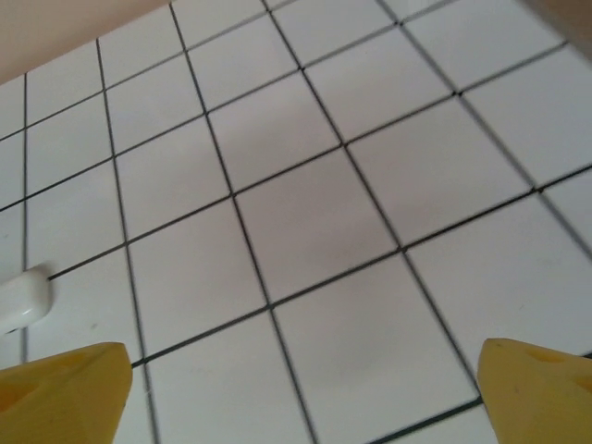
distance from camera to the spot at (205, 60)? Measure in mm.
Around 379 millimetres.
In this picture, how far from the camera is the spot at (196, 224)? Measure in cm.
Looks like 29.9 centimetres.
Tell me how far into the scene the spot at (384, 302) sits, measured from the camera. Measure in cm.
Its depth is about 23.9 centimetres.
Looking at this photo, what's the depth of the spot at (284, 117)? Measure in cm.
The camera is 32.4 centimetres from the spot at (284, 117).
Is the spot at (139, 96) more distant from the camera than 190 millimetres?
yep
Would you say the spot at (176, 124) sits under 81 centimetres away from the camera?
yep
